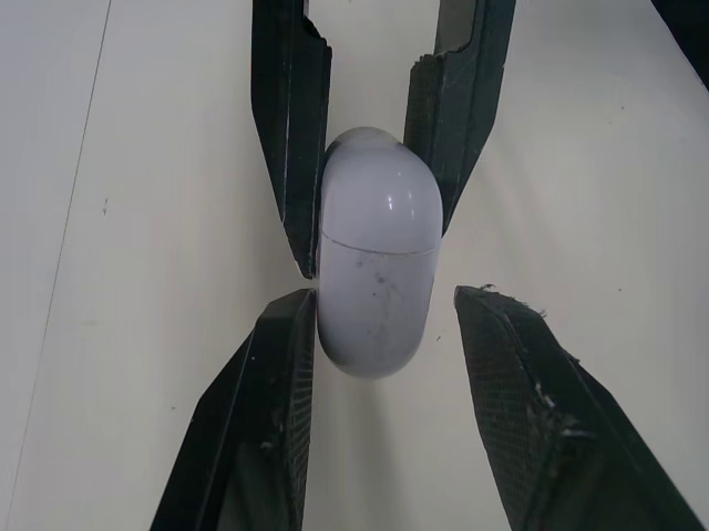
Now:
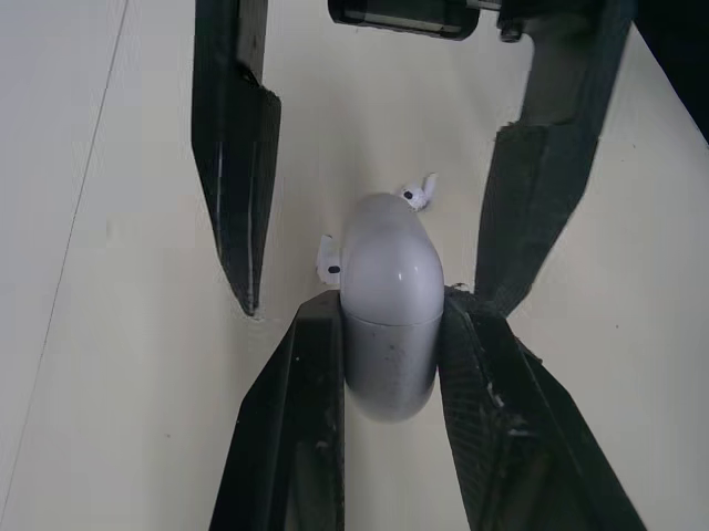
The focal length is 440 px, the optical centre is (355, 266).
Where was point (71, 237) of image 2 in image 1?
[64, 218]
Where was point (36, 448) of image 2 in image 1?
[38, 430]
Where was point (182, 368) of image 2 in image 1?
[181, 346]
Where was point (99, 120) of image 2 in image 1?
[88, 98]
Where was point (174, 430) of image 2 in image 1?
[175, 408]
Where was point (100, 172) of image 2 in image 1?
[91, 151]
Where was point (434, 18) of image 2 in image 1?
out of view
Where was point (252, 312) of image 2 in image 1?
moved
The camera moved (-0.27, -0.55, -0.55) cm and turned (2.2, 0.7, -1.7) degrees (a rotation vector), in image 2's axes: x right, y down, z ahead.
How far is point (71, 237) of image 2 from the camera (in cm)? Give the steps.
Same point in image 1: (64, 218)
Lens distortion: small
With the camera's turn undone = (64, 218) rotated by (-2.2, -0.7, 1.7) degrees = (59, 226)
Parallax in x = 59 - 71 = -12 px
Pixels from centre = 59 - 355 = -296 px
Depth = (focal length · move right - pixels from centre · move ahead) / parallax = (440 · (-0.27) - (-296) · (-0.55)) / (-12) = (-118.8 - 162.8) / (-12) = -281.6 / (-12) = 23.5 cm
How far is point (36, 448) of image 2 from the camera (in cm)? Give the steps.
Same point in image 1: (38, 430)
Lens distortion: small
With the camera's turn undone = (38, 430) rotated by (-2.2, -0.7, 1.7) degrees = (20, 441)
Parallax in x = 20 - 36 = -16 px
Pixels from centre = 20 - 355 = -335 px
Depth = (focal length · move right - pixels from centre · move ahead) / parallax = (440 · (-0.27) - (-335) · (-0.55)) / (-16) = (-118.8 - 184.25) / (-16) = -303.05 / (-16) = 18.9 cm
